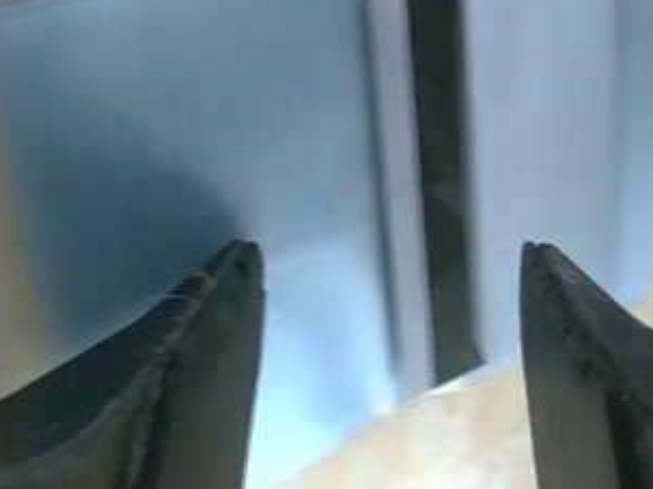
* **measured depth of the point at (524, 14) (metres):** 0.18
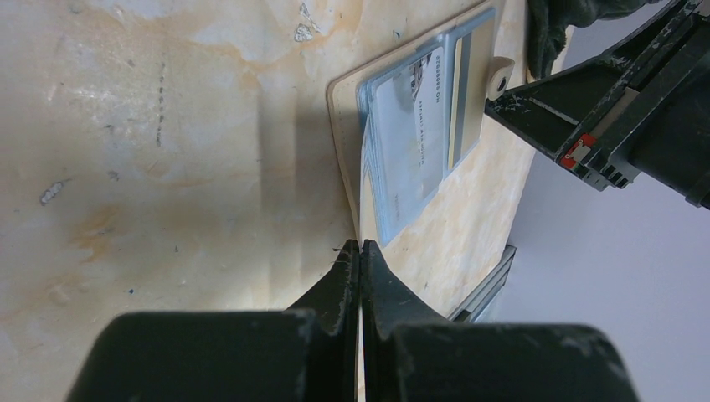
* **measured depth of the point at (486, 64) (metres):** 0.24
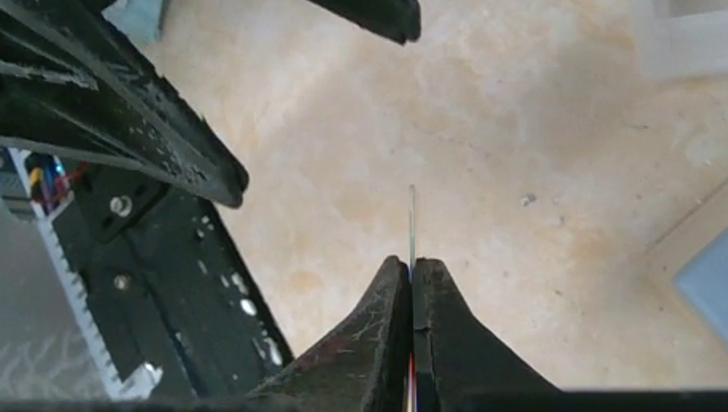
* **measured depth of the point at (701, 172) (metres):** 0.30
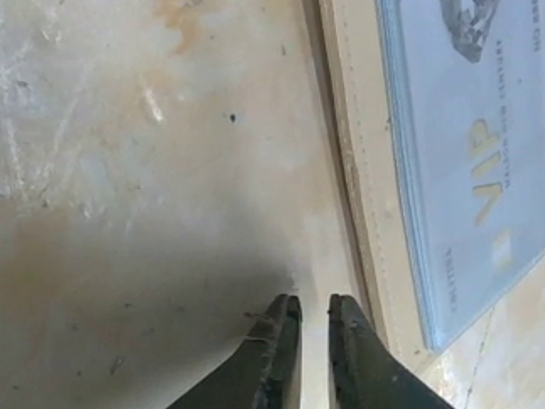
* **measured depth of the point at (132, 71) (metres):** 0.12
